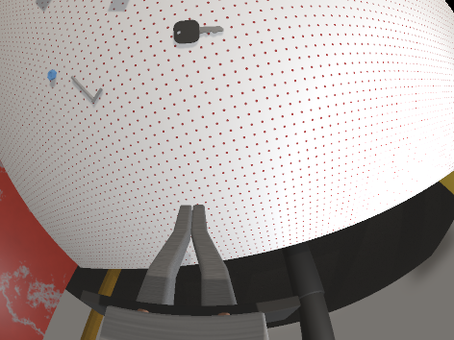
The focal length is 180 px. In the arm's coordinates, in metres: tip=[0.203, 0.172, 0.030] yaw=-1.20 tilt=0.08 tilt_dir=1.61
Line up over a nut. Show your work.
Nut: pixel (52, 75)
Going straight down, the gripper lands at: (203, 161)
Offset right in the image ~ -0.197 m
Offset up in the image ~ 0.131 m
Image right, in the arm's axes = (cos(yaw), sin(yaw)) = (cos(-1.20), sin(-1.20)) = (0.362, -0.932)
Image up, in the arm's axes = (-sin(yaw), cos(yaw)) = (0.932, 0.362)
Move = offset right * image right + offset up * image up = -0.197 * (0.362, -0.932) + 0.131 * (0.932, 0.362) = (0.051, 0.231) m
Target = tip + move = (0.203, 0.172) + (0.051, 0.231) = (0.254, 0.403) m
Distance to move = sqrt(0.051**2 + 0.231**2) = 0.237 m
Lined up before moving (within 0.02 m)? 0.237 >= 0.02, so no
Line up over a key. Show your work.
Key: pixel (191, 31)
Going straight down, the gripper lands at: (203, 161)
Offset right in the image ~ -0.009 m
Offset up in the image ~ 0.143 m
Image right, in the arm's axes = (cos(yaw), sin(yaw)) = (cos(-1.20), sin(-1.20)) = (0.362, -0.932)
Image up, in the arm's axes = (-sin(yaw), cos(yaw)) = (0.932, 0.362)
Move = offset right * image right + offset up * image up = -0.009 * (0.362, -0.932) + 0.143 * (0.932, 0.362) = (0.130, 0.060) m
Target = tip + move = (0.203, 0.172) + (0.130, 0.060) = (0.333, 0.232) m
Distance to move = sqrt(0.130**2 + 0.060**2) = 0.143 m
Lined up before moving (within 0.02 m)? 0.143 >= 0.02, so no
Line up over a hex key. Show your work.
Hex key: pixel (86, 91)
Going straight down, the gripper lands at: (203, 161)
Offset right in the image ~ -0.139 m
Offset up in the image ~ 0.095 m
Image right, in the arm's axes = (cos(yaw), sin(yaw)) = (cos(-1.20), sin(-1.20)) = (0.362, -0.932)
Image up, in the arm's axes = (-sin(yaw), cos(yaw)) = (0.932, 0.362)
Move = offset right * image right + offset up * image up = -0.139 * (0.362, -0.932) + 0.095 * (0.932, 0.362) = (0.038, 0.164) m
Target = tip + move = (0.203, 0.172) + (0.038, 0.164) = (0.241, 0.336) m
Distance to move = sqrt(0.038**2 + 0.164**2) = 0.168 m
Lined up before moving (within 0.02 m)? 0.168 >= 0.02, so no
